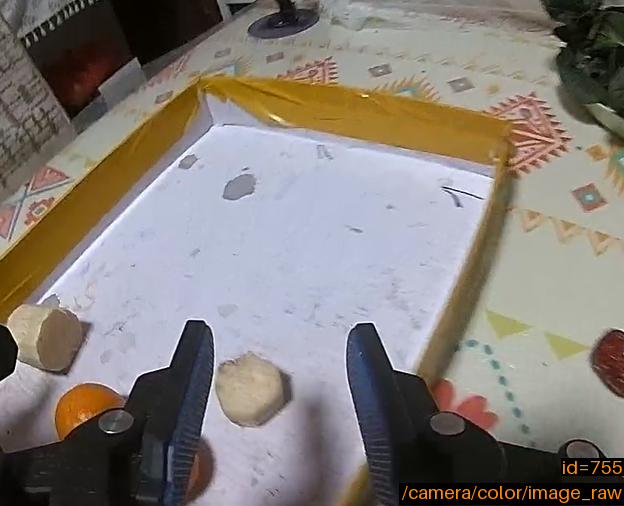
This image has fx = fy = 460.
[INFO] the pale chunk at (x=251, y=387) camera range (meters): 0.180
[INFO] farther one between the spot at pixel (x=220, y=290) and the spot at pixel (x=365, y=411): spot at pixel (x=220, y=290)
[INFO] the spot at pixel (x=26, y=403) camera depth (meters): 0.208
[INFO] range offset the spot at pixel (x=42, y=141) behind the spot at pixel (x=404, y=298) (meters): 0.612
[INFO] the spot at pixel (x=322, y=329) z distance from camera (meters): 0.212
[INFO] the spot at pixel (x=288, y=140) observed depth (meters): 0.312
